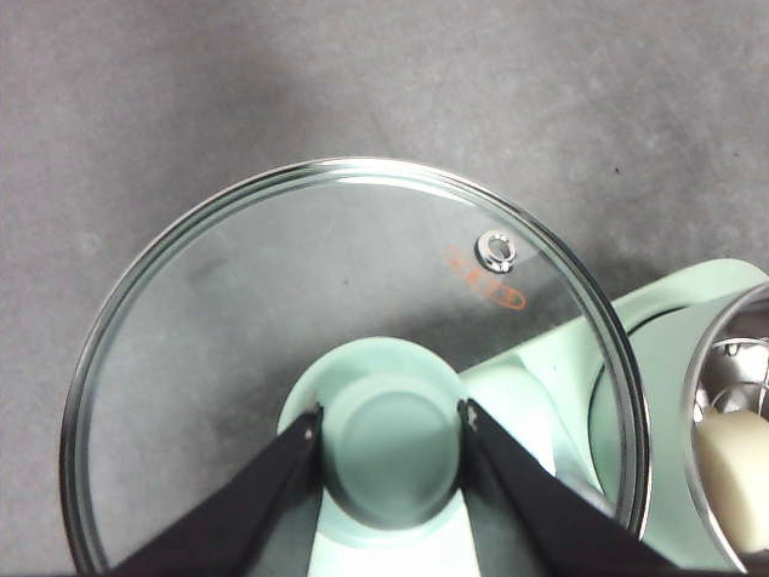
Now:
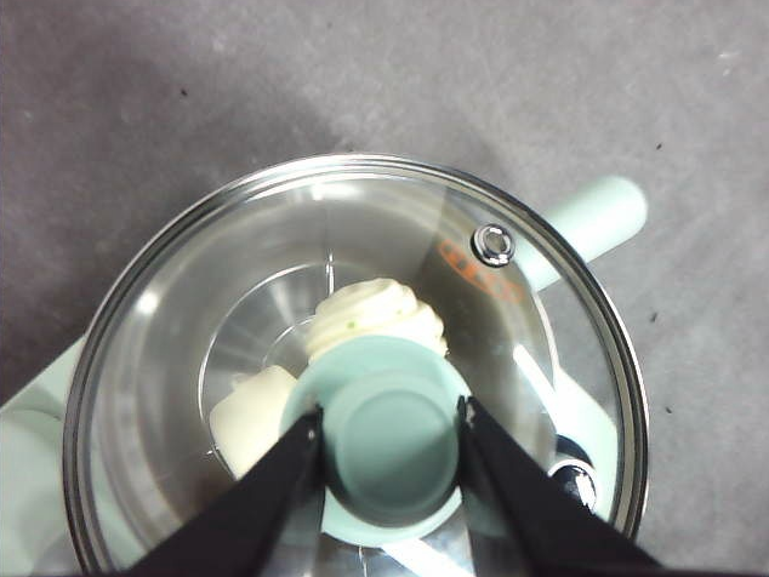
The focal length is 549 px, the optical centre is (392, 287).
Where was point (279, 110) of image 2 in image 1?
[680, 206]
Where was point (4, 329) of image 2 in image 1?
[449, 296]
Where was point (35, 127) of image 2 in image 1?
[509, 161]
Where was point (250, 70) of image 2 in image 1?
[666, 169]
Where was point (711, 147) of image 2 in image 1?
out of view
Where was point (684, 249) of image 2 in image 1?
out of view
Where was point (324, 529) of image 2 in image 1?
moved
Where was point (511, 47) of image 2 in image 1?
out of view
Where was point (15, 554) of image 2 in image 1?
hidden
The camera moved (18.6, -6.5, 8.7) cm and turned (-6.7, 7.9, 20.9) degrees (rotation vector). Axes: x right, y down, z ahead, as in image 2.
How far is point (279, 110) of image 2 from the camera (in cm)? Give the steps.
Match in image 1: (680, 206)
Lens distortion: small
Without the rotation = (680, 206) rotated by (6.7, -7.9, -20.9) degrees = (542, 64)
Parallax in x = 542 - 279 = 263 px
Pixels from centre = 542 - 392 = 150 px
Depth = (focal length · move right - pixels from centre · move ahead) / parallax = (549 · 18.6 - 150 · 8.7) / 263 = (10211.4 - 1305) / 263 = 8906.4 / 263 = 33.9 cm
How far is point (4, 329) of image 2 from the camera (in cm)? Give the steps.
Match in image 1: (449, 296)
Lens distortion: small
Without the rotation = (449, 296) rotated by (6.7, -7.9, -20.9) degrees = (363, 226)
Parallax in x = 363 - 4 = 359 px
Pixels from centre = 363 - 392 = -29 px
Depth = (focal length · move right - pixels from centre · move ahead) / parallax = (549 · 18.6 - (-29) · 8.7) / 359 = (10211.4 - (-252.3)) / 359 = 10463.7 / 359 = 29.1 cm
